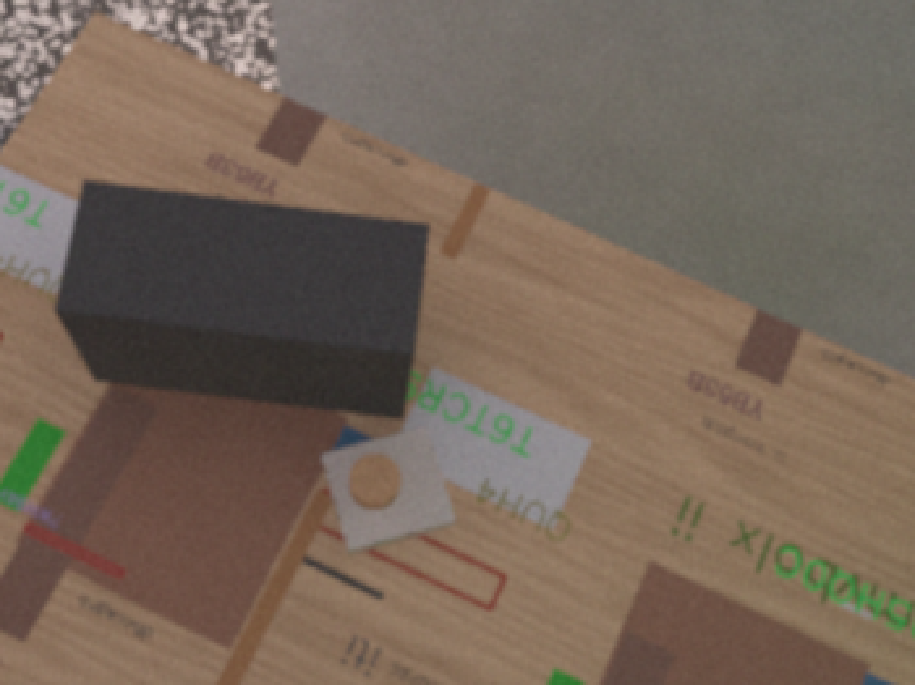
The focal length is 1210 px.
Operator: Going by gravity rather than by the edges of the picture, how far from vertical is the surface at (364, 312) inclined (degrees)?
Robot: 90
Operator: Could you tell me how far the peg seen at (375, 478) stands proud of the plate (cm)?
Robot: 1.9
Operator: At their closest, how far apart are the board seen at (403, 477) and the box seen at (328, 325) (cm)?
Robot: 1.3
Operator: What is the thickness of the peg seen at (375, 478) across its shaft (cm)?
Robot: 3.3
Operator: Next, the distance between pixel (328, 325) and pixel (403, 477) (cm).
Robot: 13.5
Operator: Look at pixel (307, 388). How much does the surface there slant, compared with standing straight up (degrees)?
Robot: 0
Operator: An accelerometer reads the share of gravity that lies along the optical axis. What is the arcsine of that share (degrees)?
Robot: 68
